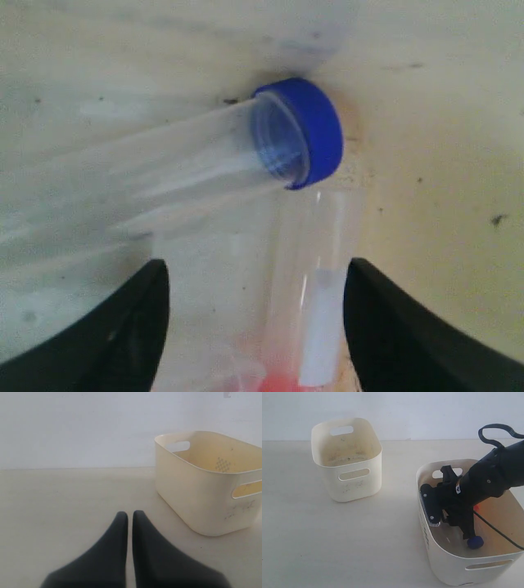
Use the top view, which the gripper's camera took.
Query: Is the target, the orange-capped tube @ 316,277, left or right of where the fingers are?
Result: Right
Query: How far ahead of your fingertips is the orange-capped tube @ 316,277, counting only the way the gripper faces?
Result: ~4.1 centimeters
